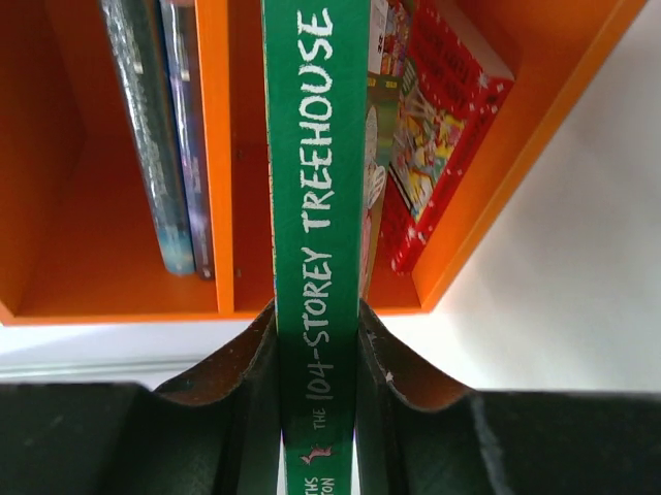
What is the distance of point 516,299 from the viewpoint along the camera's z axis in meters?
0.255

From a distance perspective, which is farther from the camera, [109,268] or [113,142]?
[113,142]

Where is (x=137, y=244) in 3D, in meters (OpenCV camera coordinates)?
(-0.165, -0.005, 0.345)

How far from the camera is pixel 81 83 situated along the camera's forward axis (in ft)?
1.260

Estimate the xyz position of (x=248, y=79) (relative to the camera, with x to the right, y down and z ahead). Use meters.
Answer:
(-0.081, -0.169, 0.398)

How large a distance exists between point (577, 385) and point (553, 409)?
0.704ft

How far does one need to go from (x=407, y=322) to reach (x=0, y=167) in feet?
1.215

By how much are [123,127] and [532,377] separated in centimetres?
43.1

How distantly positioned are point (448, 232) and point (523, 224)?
69 mm

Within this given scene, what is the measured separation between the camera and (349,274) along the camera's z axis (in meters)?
0.101

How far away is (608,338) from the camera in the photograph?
0.623 feet

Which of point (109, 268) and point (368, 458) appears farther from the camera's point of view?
point (109, 268)

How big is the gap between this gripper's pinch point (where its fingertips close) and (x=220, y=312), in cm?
19.4

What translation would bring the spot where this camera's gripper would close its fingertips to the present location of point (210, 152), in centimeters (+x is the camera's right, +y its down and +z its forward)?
(-5.7, -7.0, 5.4)

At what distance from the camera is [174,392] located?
6.7 centimetres

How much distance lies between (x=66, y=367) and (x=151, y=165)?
0.916 meters

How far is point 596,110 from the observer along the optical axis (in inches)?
7.75

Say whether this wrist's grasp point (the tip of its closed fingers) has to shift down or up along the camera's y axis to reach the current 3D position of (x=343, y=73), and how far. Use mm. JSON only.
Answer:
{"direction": "up", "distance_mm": 56}

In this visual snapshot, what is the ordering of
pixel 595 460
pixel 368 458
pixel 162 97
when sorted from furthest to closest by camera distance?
pixel 162 97 → pixel 368 458 → pixel 595 460

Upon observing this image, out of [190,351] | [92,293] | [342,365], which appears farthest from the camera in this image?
[190,351]

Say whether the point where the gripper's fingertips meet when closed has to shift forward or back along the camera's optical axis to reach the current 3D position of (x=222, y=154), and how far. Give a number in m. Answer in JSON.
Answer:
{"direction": "forward", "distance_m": 0.057}

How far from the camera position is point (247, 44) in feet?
1.218

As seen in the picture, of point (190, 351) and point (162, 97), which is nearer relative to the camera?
point (162, 97)

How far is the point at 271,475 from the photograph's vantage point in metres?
0.092

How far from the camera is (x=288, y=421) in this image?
11.8 cm

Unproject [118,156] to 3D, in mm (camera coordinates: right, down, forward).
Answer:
(-214, -96, 405)

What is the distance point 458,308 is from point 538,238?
0.106 m
